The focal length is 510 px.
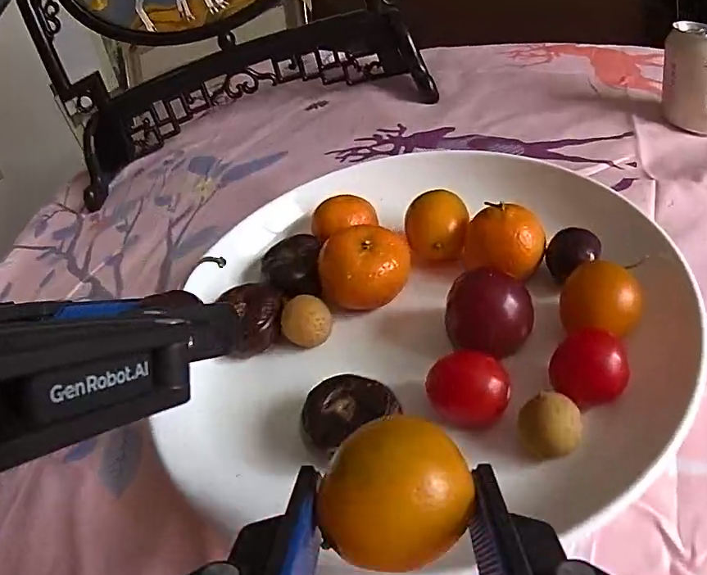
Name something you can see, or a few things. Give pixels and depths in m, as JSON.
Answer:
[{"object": "orange fruit", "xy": [395, 491], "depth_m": 0.100}]

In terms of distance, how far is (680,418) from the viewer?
0.141 metres

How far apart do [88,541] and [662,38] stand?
1214mm

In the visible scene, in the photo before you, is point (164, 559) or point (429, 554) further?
point (164, 559)

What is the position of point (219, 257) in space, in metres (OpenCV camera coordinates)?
(-0.076, -0.018, 0.283)

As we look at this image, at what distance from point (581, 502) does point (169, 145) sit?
1.836 feet

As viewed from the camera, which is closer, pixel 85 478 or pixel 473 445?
pixel 473 445

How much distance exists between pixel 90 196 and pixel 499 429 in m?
0.488

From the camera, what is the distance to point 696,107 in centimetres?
32.2

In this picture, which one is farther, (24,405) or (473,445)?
(473,445)

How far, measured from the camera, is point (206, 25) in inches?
18.37

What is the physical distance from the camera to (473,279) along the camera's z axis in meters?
0.206

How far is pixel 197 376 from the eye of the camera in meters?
0.234

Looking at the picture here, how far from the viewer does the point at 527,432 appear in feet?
0.557

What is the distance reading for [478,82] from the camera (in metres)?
0.484

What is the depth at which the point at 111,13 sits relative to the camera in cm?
43.3

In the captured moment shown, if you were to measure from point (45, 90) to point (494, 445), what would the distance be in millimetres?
1555

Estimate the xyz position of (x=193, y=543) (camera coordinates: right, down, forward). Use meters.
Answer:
(-0.071, 0.107, 0.188)
